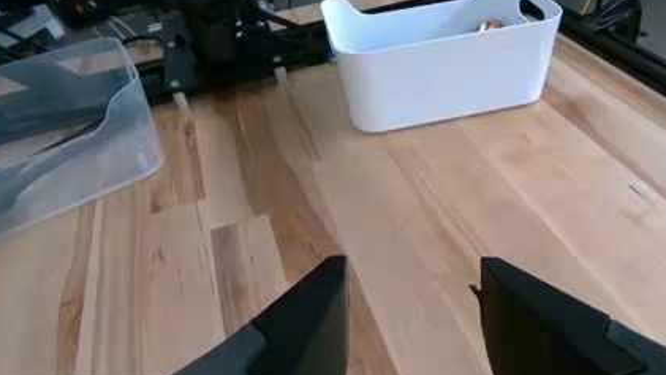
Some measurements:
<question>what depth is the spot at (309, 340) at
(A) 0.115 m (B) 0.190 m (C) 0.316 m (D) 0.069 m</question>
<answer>D</answer>
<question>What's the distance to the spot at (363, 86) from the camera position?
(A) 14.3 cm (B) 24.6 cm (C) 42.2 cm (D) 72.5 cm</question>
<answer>C</answer>
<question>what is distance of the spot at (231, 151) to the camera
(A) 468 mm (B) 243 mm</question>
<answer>A</answer>
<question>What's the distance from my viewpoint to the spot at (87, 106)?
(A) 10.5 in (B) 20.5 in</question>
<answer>B</answer>
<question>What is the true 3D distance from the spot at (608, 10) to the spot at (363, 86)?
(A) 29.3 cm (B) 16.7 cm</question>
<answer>A</answer>
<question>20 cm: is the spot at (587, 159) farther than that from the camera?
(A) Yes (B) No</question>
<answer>A</answer>
